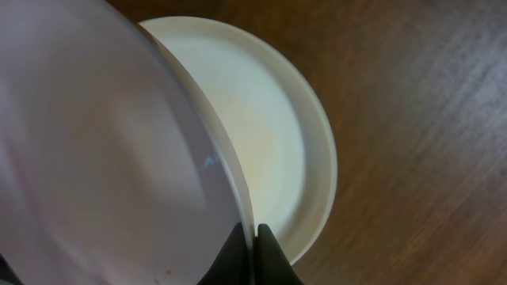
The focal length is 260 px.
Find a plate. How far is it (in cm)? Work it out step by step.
Position in the image: (256, 88)
Edges: (204, 19), (323, 225)
Apparent span = √((323 − 204)² + (225 − 19)²) = 238 px
Physical span ≈ 16.4 cm
Distance = focal length × physical span / apparent span = 260 × 16.4 / 238 = 17.9 cm
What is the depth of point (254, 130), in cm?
18.7
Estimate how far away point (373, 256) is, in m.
0.186
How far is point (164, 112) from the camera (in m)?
0.098
